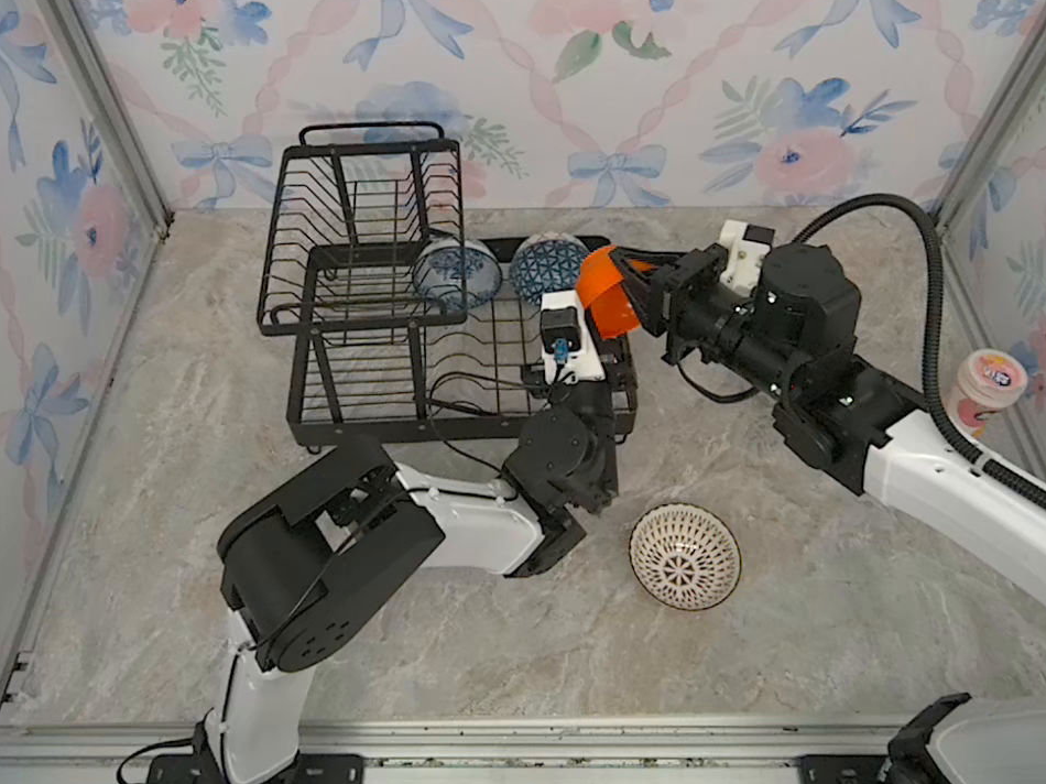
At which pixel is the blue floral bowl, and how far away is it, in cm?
(455, 274), 111.4 cm
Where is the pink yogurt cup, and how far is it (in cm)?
(991, 379), 91.9 cm
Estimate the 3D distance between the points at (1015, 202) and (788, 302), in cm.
74.0
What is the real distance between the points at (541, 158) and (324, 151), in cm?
34.6
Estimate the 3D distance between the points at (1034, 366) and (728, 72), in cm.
54.8
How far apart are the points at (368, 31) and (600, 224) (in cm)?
43.0
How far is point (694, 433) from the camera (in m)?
1.00
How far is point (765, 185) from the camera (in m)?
1.23
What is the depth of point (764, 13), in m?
1.01
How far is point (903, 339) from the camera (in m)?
1.09
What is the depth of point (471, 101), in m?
1.12
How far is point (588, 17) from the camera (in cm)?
101.7
